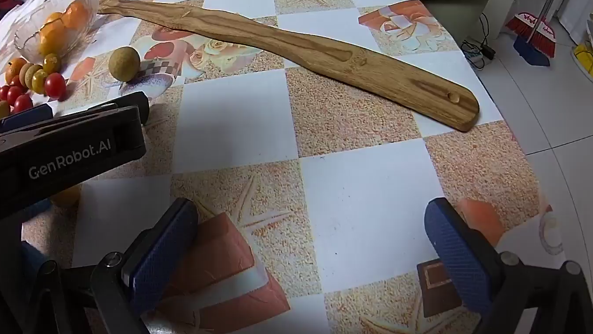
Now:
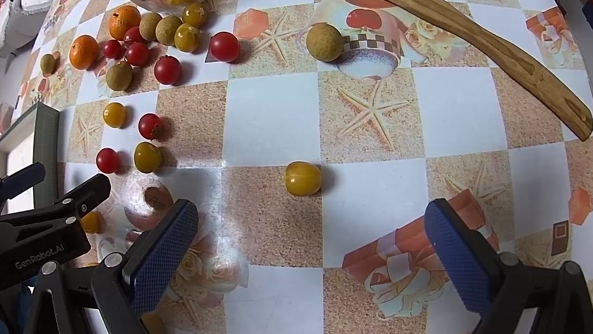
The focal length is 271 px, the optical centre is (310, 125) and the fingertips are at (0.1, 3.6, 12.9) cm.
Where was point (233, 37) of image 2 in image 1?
[63, 78]
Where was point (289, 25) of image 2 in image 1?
[103, 66]
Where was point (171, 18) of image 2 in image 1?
[35, 65]
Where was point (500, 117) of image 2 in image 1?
[290, 120]
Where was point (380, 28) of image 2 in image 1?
[169, 55]
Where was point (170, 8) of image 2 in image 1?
[39, 58]
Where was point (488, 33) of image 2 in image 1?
[285, 32]
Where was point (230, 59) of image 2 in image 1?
[57, 97]
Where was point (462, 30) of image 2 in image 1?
[248, 36]
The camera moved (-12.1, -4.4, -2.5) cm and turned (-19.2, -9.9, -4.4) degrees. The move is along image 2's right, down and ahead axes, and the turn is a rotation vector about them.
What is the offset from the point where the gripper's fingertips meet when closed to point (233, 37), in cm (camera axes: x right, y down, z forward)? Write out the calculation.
Same point in image 1: (63, 78)
Lens distortion: too large to triangulate
Estimated depth ≈ 18.5 cm
Right of the camera ≈ -5.6 cm
Down from the camera ≈ -6.4 cm
Offset = (right, down, depth) − fingertips = (-5.6, -6.4, 18.5) − (0.1, 3.6, 12.9) = (-5.7, -10.0, 5.6) cm
Would closing now pinch that exact spot? no
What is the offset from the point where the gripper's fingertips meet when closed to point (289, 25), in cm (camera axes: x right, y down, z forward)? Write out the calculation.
Same point in image 1: (103, 66)
Lens distortion: too large to triangulate
Estimated depth ≈ 20.0 cm
Right of the camera ≈ -1.6 cm
Down from the camera ≈ -7.7 cm
Offset = (right, down, depth) − fingertips = (-1.6, -7.7, 20.0) − (0.1, 3.6, 12.9) = (-1.7, -11.3, 7.1) cm
Would closing now pinch that exact spot? no
